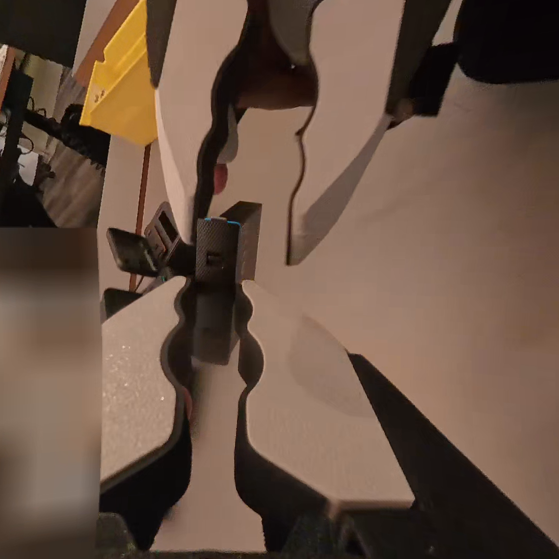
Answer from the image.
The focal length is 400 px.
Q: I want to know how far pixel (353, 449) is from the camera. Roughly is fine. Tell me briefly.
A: The estimated depth of pixel (353, 449) from the camera is 7 cm.
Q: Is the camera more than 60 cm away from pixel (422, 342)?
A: no
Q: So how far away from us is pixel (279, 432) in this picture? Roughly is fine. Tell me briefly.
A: Looking through the camera, pixel (279, 432) is about 7 cm away.
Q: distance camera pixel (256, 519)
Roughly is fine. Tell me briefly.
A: In camera coordinates, pixel (256, 519) has a depth of 28 cm.
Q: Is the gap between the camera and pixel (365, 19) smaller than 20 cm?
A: yes
